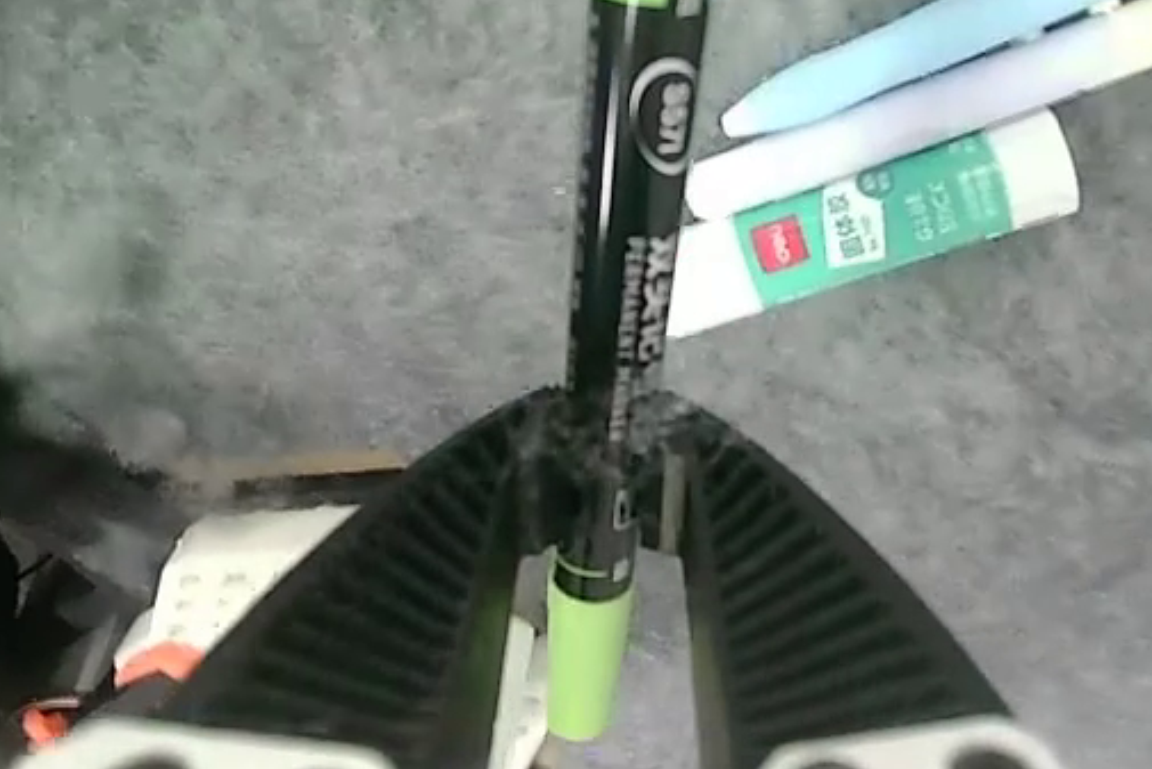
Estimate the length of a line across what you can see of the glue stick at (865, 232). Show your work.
Real size ≈ 1.8 cm
Edges: (849, 179), (879, 273)
Size in the image = √((879 − 849)² + (273 − 179)²) = 99 px
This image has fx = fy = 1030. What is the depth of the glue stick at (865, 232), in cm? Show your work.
Depth = focal length × real size / size in the image = 1030 × 1.8 / 99 = 18.7 cm
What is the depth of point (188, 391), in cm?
23.0
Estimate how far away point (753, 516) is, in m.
0.110
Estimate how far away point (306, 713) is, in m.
0.080
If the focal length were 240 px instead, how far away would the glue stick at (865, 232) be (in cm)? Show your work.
Depth = focal length × real size / size in the image = 240 × 1.8 / 99 = 4.4 cm
